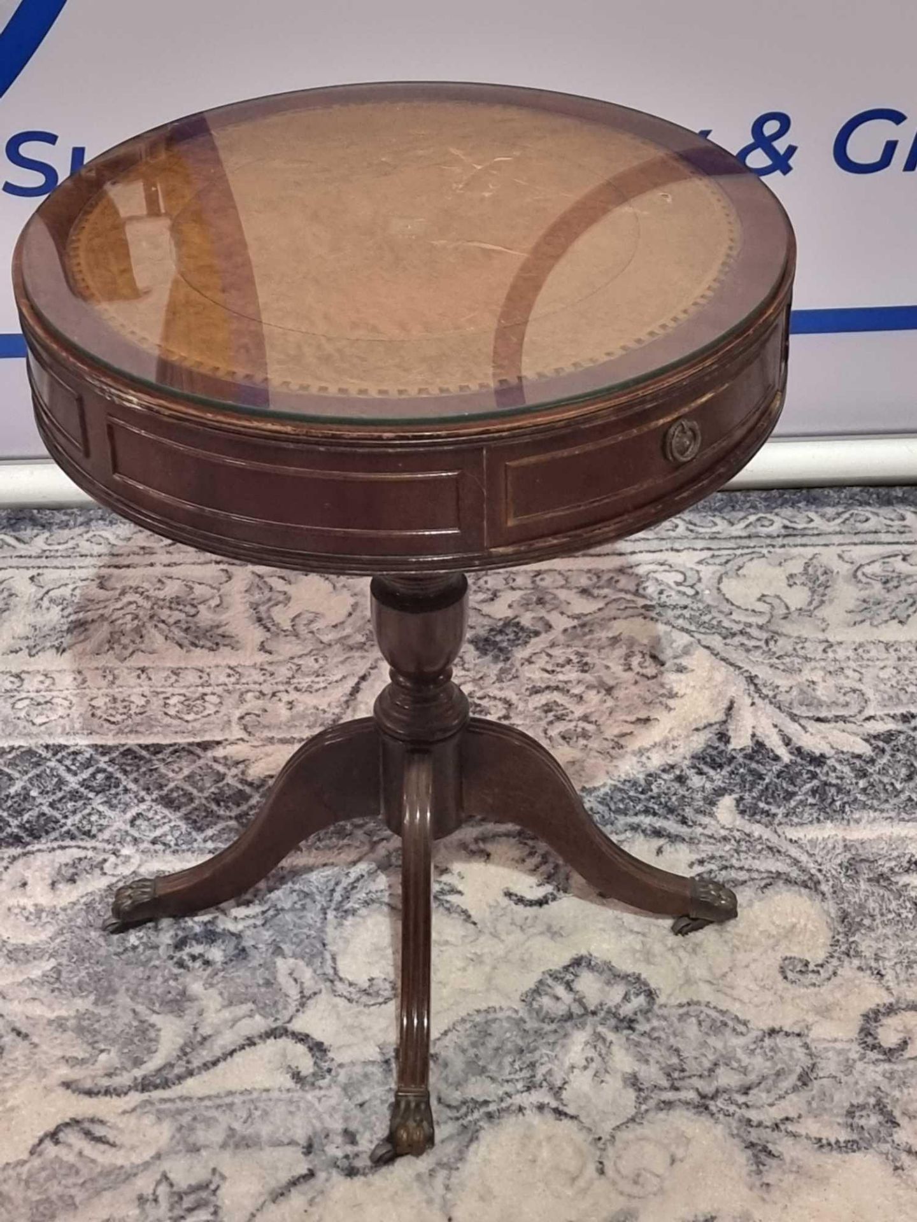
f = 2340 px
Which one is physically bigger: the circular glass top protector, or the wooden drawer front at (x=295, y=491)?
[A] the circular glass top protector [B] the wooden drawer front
A
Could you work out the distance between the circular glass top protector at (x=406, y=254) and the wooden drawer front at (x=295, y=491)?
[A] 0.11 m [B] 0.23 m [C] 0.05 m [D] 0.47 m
B
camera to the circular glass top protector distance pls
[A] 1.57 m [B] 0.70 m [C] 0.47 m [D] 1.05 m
A
